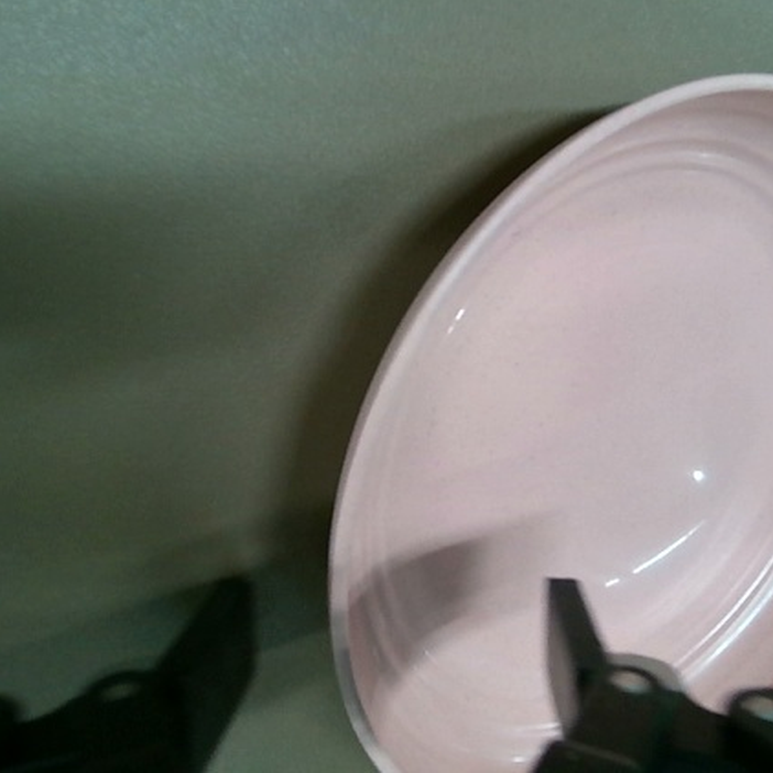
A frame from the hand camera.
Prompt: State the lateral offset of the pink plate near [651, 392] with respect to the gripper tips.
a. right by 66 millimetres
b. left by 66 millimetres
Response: a

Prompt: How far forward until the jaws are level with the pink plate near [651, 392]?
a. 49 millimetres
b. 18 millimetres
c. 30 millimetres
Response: c

